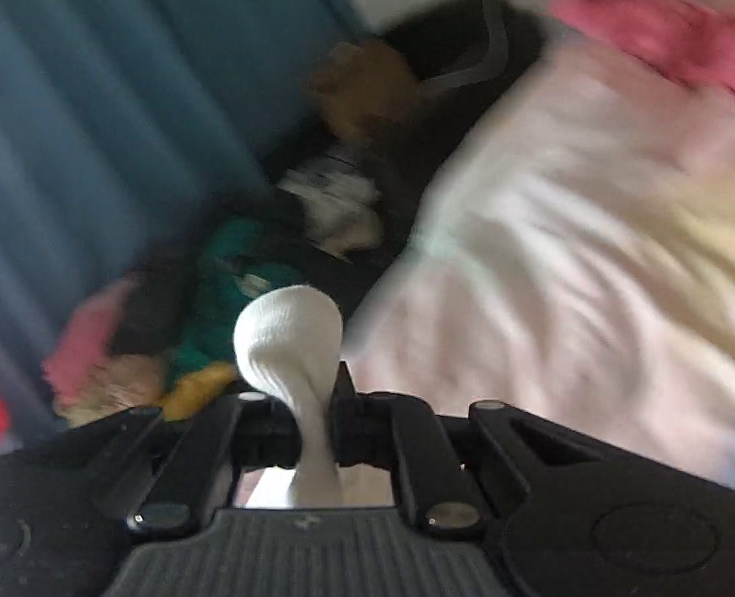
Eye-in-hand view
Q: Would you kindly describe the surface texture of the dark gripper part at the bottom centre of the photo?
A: It has a row of parallel raised ridges.
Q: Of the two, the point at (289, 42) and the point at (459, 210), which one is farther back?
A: point at (289, 42)
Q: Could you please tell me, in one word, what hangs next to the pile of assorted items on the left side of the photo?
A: Curtain
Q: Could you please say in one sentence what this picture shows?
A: A black gripper is holding a piece of white ribbed fabric in front of a bed with pale pink covers, with a jumble of colourful items and a blue curtain to the left.
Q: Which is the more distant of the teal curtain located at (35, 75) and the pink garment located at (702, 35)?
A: teal curtain
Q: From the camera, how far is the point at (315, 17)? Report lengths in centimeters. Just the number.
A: 147.5
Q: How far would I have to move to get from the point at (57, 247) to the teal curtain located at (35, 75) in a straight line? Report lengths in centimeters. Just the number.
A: 48.5
